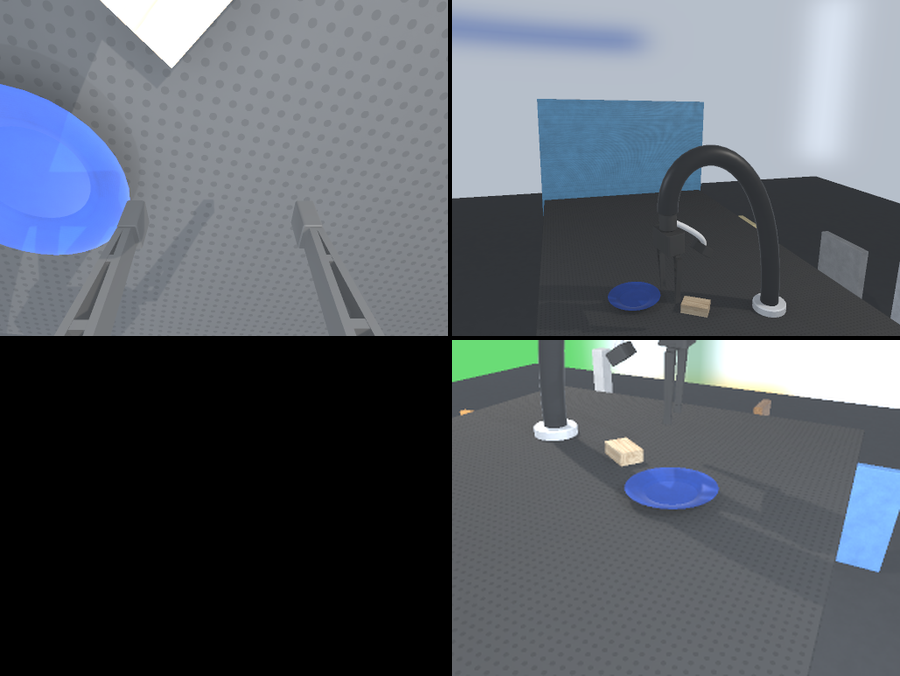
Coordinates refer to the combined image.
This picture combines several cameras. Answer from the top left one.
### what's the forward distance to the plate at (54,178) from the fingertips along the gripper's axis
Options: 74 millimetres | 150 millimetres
74 millimetres

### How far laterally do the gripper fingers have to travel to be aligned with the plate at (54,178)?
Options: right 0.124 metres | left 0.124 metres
left 0.124 metres

